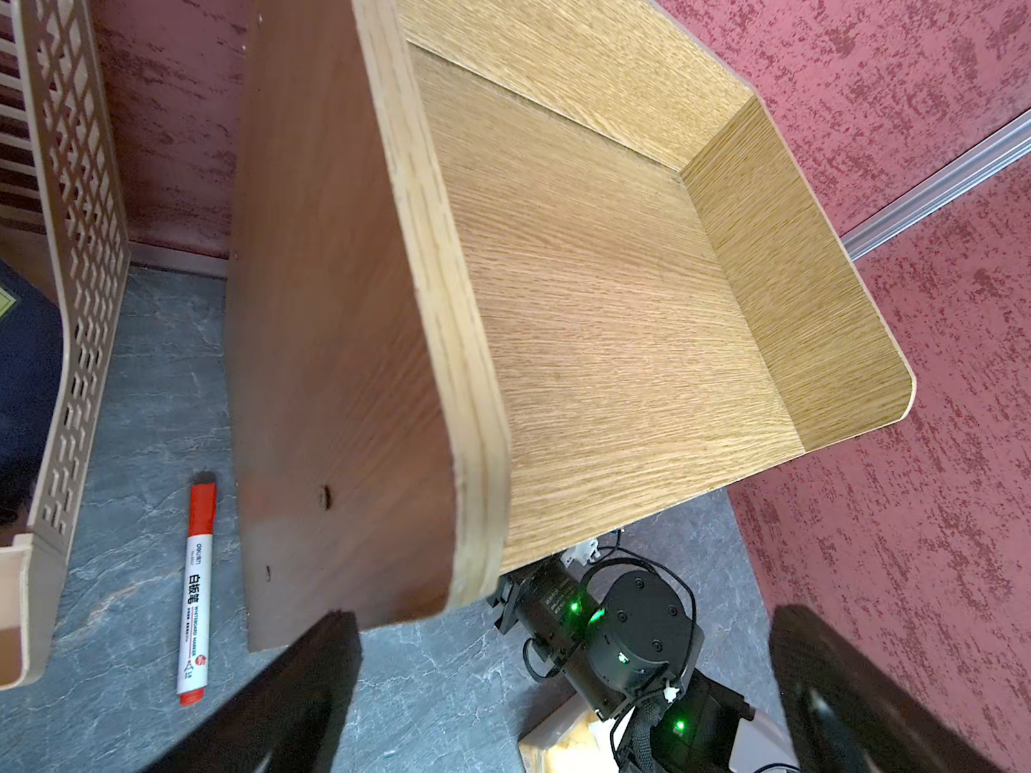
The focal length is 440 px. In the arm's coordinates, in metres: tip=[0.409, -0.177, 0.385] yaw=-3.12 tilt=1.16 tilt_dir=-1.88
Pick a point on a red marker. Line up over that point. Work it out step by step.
Red marker: pixel (194, 621)
Where the gripper would land: (465, 644)
Offset right in the image ≈ -0.075 m
Offset up in the image ≈ 0.028 m
Image right, in the arm's axes = (cos(yaw), sin(yaw)) = (cos(-3.12), sin(-3.12)) = (-1.000, -0.022)
Image up, in the arm's axes = (-sin(yaw), cos(yaw)) = (0.022, -1.000)
Move = offset right · image right + offset up · image up = -0.075 · (-1.000, -0.022) + 0.028 · (0.022, -1.000) = (0.076, -0.026) m
New position = tip + move = (0.409, -0.177) + (0.076, -0.026) = (0.485, -0.203) m
Length of the move = √(0.076² + (-0.026)²) = 0.080 m
Lined up already (within 0.02 m)? 0.080 ≥ 0.02, so no
